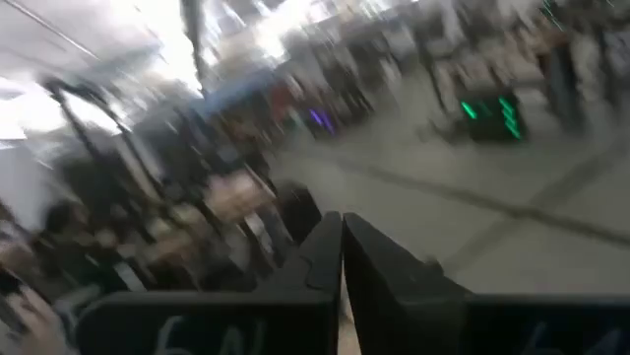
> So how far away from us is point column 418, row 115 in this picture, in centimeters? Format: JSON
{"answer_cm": 441}
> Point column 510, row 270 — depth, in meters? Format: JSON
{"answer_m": 1.70}
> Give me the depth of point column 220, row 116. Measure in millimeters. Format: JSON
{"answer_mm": 4132}
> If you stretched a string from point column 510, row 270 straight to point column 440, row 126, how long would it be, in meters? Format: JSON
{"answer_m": 2.88}
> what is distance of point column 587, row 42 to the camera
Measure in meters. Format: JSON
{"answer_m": 2.90}
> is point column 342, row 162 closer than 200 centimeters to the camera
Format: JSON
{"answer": false}
